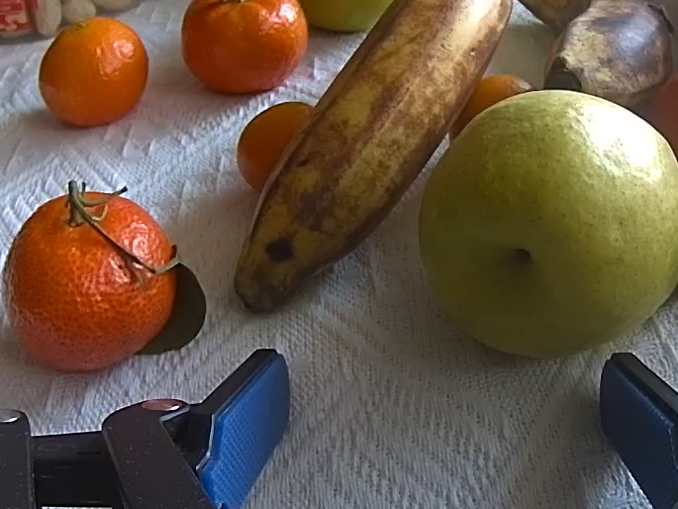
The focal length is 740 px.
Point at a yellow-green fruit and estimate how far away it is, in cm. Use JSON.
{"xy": [554, 213], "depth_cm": 13.9}
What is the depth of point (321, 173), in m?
0.18
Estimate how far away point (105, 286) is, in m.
0.15
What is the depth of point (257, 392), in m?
0.13
